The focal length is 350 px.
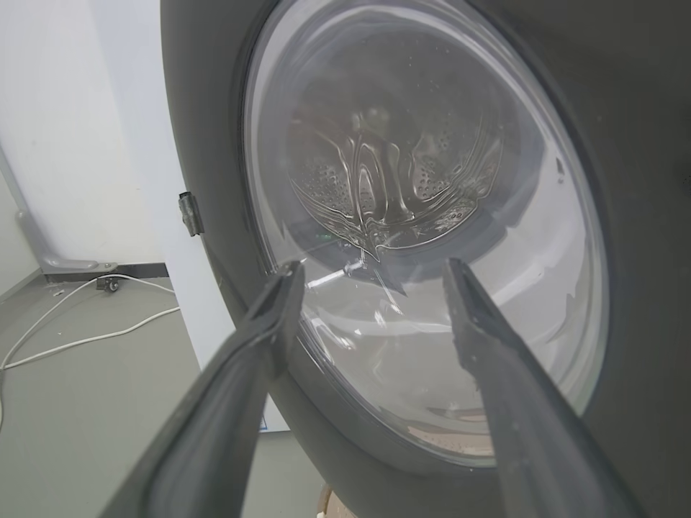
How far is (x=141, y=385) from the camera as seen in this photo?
806 millimetres

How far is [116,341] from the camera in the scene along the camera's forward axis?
94.1 centimetres

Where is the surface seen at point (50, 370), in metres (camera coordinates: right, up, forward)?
(-0.689, -0.260, 0.867)

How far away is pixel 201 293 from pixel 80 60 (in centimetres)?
78.4

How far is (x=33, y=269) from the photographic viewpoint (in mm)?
1127

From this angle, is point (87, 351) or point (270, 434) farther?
point (87, 351)

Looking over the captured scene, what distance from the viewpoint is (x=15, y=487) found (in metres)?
0.623

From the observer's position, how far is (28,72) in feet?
2.879

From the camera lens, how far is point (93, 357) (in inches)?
35.38

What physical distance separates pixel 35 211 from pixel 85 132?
0.324 metres

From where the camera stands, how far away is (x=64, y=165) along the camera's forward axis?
1005 mm

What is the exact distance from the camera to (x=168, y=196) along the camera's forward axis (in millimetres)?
414

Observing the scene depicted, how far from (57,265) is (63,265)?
18 millimetres

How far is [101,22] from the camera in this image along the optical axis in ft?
1.091

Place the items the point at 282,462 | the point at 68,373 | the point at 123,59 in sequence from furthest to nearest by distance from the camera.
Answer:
the point at 68,373 > the point at 282,462 > the point at 123,59

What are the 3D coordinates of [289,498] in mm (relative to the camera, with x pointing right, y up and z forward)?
(-87, -374, 560)

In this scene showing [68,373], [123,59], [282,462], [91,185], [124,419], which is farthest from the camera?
[91,185]

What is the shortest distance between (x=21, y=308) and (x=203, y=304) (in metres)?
0.977

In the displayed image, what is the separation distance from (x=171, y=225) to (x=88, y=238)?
2.936 feet

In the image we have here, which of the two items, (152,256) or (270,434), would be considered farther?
(152,256)

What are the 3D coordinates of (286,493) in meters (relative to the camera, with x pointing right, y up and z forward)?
(-0.093, -0.370, 0.568)

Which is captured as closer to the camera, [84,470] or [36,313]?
[84,470]

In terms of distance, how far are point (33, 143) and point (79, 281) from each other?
427 mm
